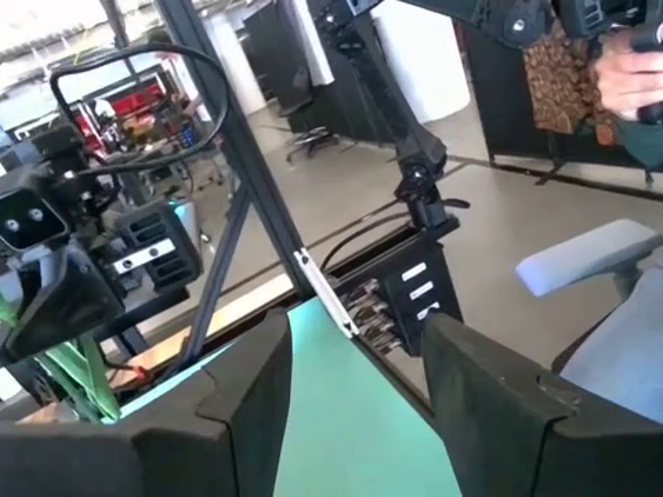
Looking through the camera, pixel x=468, y=309 is about 184 cm away.
Weighing pixel x=497, y=390 against pixel x=185, y=243 for camera distance, the nearer is pixel x=497, y=390.
Depth comparison of pixel x=428, y=332 and pixel x=434, y=83: the farther is pixel x=434, y=83.
The straight-line distance between pixel x=531, y=82 and pixel x=428, y=332 is 248 cm.
Pixel x=283, y=254 has a depth from the camera of 67 cm.
